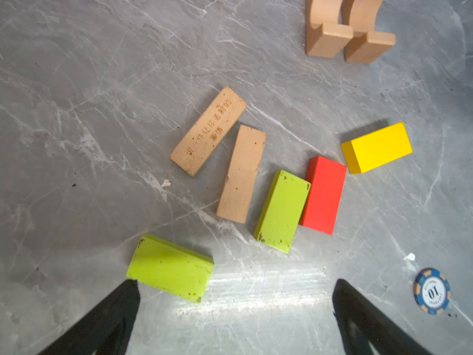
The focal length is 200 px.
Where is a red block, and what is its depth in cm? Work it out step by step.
Pixel: (324, 195)
Edge pixels: (314, 229), (329, 159)
Size in the image = sqrt((329 - 314)**2 + (229 - 159)**2) = 72 px
True size ~ 6.0 cm
Distance from the camera = focal length * true size / size in the image = 200 * 6.0 / 72 = 16.7 cm
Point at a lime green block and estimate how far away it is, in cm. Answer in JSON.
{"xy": [282, 210], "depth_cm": 17.1}
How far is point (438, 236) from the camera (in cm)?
21.0
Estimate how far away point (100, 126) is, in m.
0.168
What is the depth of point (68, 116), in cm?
16.5
